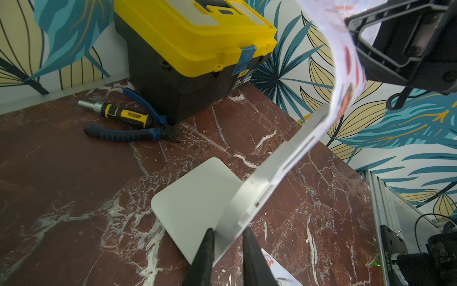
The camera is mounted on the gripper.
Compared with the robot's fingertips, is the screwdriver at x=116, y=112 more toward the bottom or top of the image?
top
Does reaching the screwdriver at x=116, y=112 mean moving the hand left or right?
left
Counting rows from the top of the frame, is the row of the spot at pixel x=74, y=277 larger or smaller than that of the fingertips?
larger
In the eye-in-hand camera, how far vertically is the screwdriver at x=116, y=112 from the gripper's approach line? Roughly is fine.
up 5 millimeters
